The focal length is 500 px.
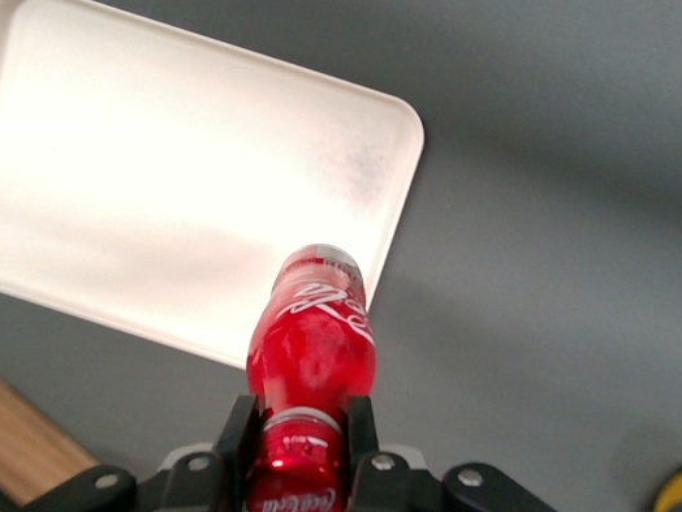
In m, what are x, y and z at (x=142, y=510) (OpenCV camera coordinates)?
(-0.034, 0.043, 0.084)

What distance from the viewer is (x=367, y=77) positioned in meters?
0.426

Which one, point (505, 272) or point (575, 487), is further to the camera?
point (575, 487)

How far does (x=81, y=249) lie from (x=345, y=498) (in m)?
0.412

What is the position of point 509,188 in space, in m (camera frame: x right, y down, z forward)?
(0.147, -0.059, 0.442)

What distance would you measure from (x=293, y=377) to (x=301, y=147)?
1.043ft

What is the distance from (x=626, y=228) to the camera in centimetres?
44.9

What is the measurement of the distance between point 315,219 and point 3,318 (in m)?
0.307

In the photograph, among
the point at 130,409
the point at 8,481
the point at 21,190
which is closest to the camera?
the point at 8,481

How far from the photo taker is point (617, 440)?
480 millimetres

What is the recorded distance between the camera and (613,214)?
44.6 centimetres

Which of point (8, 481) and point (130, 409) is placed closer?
point (8, 481)

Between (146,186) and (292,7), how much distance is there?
19.9cm

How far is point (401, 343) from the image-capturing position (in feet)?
1.519

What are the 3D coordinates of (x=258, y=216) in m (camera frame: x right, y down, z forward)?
(-0.073, -0.035, 0.442)

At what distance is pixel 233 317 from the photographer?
17.98 inches

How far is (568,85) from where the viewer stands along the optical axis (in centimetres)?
42.9

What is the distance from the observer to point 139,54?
0.420m

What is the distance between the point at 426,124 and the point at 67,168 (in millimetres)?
318

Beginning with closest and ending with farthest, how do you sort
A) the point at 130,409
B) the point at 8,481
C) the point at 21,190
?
the point at 8,481, the point at 21,190, the point at 130,409

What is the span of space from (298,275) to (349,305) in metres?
0.032

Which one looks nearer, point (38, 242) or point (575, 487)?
point (38, 242)

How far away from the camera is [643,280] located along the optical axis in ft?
1.497
